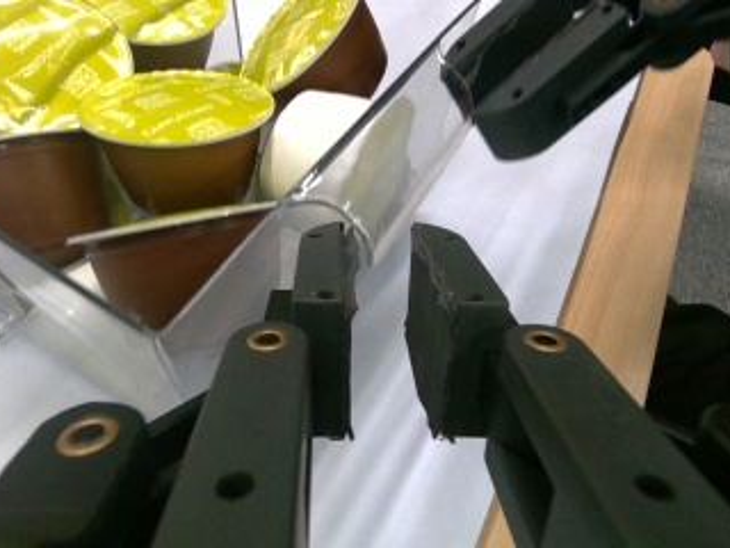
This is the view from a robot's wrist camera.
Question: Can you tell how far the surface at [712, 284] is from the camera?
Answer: 112cm

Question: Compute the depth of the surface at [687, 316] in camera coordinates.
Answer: 30cm

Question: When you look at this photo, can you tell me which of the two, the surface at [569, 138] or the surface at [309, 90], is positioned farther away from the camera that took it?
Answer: the surface at [569, 138]

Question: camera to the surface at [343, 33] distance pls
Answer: 15cm

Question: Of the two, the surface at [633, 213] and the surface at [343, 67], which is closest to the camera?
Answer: the surface at [343, 67]

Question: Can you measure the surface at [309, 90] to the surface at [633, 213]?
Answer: 20cm

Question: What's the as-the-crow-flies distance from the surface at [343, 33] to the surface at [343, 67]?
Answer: 1cm

